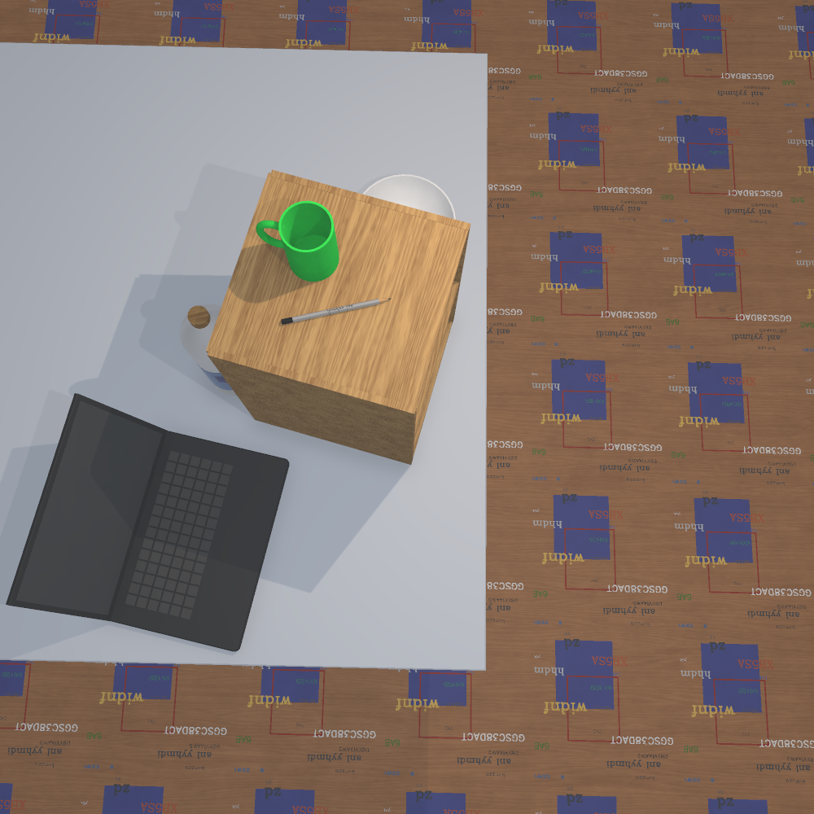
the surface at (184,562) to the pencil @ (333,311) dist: 57 cm
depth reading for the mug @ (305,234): 125 cm
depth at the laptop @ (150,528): 157 cm
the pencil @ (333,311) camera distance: 123 cm
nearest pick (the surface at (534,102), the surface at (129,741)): The surface at (129,741)
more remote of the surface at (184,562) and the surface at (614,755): The surface at (614,755)
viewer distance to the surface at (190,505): 158 cm
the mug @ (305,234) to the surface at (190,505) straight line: 56 cm
